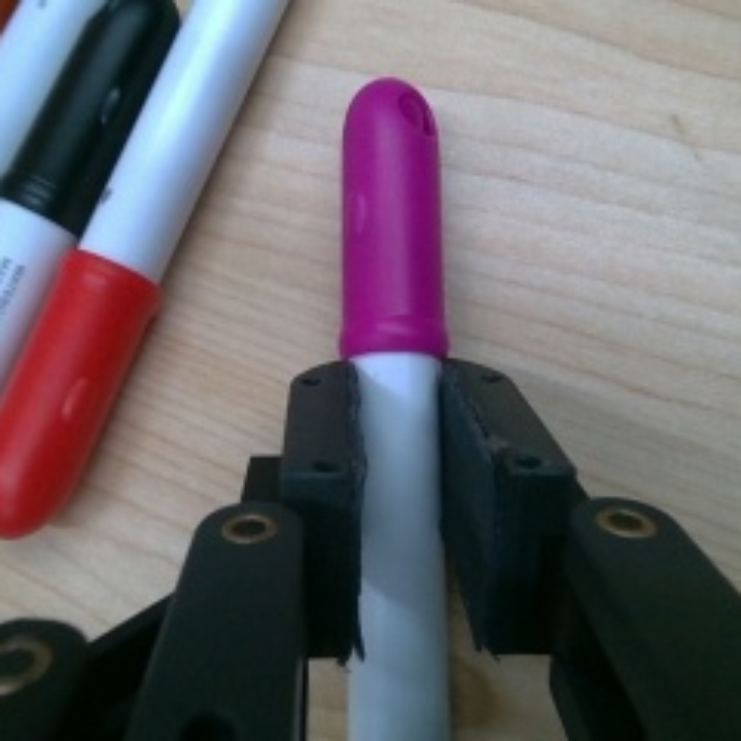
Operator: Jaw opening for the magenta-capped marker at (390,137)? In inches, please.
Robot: 0.5 in
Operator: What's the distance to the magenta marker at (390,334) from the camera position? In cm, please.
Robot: 8.7 cm
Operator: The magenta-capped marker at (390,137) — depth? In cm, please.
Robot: 9.1 cm
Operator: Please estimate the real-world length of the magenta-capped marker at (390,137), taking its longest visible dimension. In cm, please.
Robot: 3.8 cm
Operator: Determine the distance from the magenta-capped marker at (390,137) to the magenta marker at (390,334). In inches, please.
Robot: 1.1 in
